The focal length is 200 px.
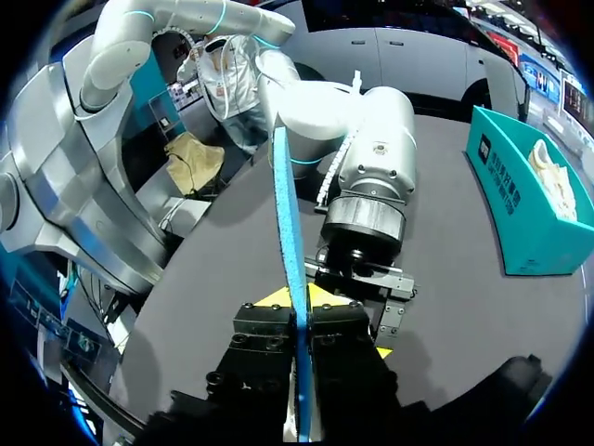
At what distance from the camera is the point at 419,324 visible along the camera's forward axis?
181mm

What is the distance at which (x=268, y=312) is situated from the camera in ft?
0.271

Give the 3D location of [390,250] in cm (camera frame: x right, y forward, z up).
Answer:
(6.7, 13.6, -2.8)

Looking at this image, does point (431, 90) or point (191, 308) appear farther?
point (431, 90)

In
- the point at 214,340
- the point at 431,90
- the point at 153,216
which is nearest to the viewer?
the point at 214,340

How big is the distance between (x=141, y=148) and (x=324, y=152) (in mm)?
991

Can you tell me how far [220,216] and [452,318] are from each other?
457 mm

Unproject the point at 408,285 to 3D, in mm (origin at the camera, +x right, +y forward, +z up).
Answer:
(101, 155, -67)

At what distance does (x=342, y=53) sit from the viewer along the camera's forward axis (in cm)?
164.9

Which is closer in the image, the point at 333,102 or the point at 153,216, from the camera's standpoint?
the point at 333,102

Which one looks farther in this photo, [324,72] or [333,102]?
[324,72]

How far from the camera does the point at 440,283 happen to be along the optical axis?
0.206 m

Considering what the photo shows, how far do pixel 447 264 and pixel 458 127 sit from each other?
0.571m

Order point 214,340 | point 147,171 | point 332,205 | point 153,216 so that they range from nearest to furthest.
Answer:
point 332,205
point 214,340
point 147,171
point 153,216

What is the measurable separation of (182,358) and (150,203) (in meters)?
0.997

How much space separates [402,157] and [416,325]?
0.664 ft

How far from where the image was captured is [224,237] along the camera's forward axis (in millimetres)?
359

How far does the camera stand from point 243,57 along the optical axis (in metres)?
0.962

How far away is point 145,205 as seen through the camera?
2.756ft

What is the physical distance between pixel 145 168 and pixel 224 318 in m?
0.982

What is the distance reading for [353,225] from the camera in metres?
0.130

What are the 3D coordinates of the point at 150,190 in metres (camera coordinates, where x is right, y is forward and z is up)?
(-0.850, 0.869, 0.134)

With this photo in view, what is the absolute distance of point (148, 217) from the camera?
1.912 feet
